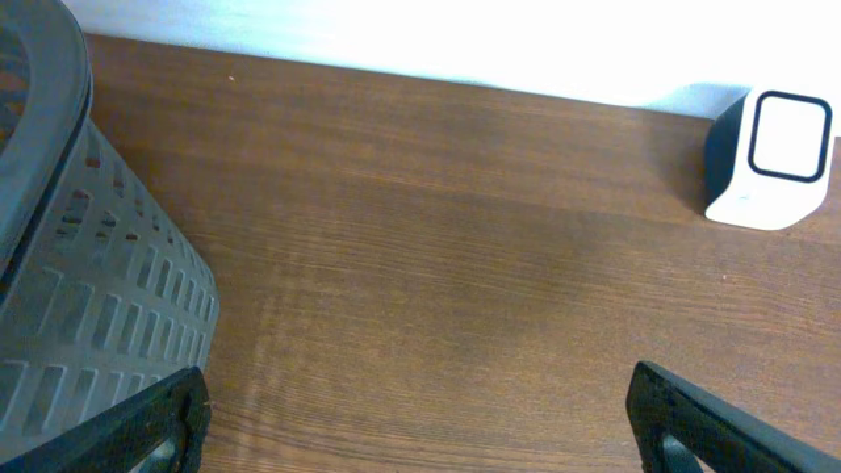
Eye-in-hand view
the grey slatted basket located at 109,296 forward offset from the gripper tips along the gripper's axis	11 cm
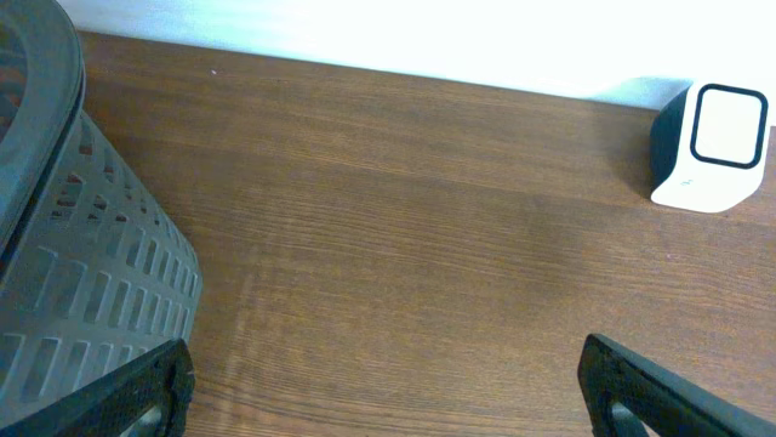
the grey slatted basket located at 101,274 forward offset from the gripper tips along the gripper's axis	11 cm
